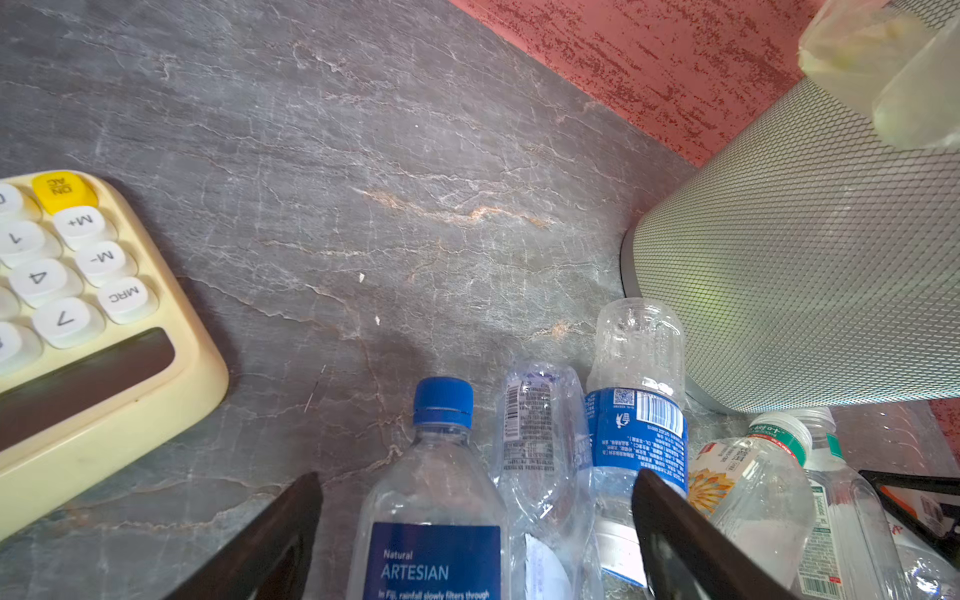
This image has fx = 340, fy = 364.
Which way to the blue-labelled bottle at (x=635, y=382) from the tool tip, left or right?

Right

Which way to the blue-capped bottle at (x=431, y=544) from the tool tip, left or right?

Left

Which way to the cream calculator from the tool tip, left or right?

Left

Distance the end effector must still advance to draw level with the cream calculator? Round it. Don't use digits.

Five centimetres

